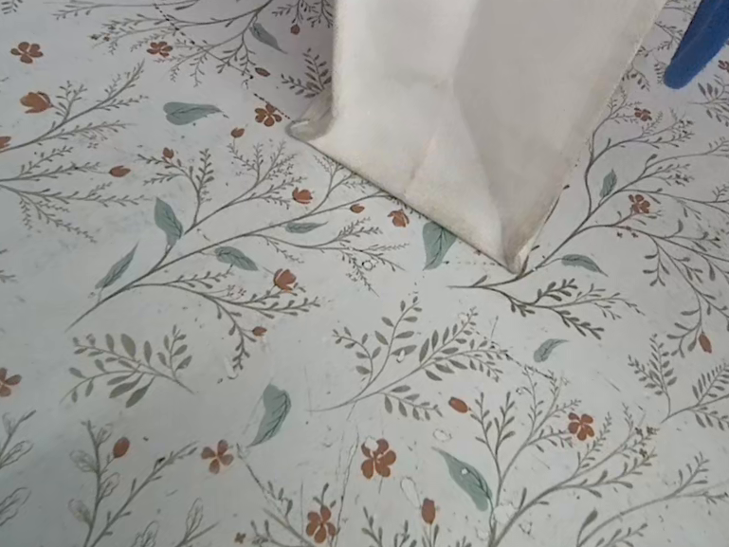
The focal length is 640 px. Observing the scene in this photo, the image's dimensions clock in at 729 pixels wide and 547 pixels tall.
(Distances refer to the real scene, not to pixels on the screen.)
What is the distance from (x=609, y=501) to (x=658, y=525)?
0.077 ft

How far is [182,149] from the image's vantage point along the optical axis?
345 millimetres

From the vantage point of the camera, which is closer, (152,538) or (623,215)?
(152,538)

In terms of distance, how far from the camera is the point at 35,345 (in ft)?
0.902

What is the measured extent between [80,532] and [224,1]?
31.5 cm

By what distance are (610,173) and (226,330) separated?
0.855 feet

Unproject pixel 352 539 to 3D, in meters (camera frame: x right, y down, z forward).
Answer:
(-0.005, 0.097, 0.258)

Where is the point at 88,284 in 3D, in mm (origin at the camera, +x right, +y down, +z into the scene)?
(-125, 4, 294)

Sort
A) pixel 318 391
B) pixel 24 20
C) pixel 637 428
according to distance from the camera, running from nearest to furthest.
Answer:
pixel 318 391, pixel 637 428, pixel 24 20

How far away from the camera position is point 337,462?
27.4cm

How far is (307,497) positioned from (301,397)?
40mm

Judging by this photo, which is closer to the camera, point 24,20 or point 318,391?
point 318,391

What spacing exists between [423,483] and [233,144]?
0.644 ft

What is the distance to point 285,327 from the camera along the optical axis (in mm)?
302

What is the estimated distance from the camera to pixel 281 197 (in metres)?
0.342

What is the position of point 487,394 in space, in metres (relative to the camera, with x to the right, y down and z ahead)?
(0.058, 0.053, 0.305)

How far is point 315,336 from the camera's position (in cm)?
30.3

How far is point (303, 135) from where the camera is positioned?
365 mm

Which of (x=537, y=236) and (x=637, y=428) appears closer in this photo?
(x=637, y=428)

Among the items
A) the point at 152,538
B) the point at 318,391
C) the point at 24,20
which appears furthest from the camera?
the point at 24,20

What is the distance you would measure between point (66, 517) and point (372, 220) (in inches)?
7.42

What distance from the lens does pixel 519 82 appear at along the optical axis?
0.935ft

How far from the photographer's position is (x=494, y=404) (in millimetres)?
302
